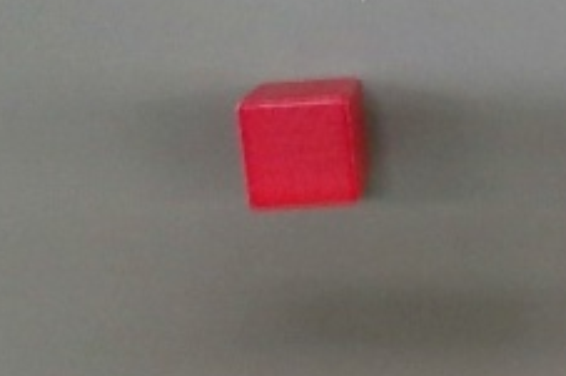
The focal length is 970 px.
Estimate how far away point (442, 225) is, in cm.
47.0
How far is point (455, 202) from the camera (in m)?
0.47
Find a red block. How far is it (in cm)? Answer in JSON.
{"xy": [300, 128], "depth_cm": 41.0}
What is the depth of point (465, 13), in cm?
44.0
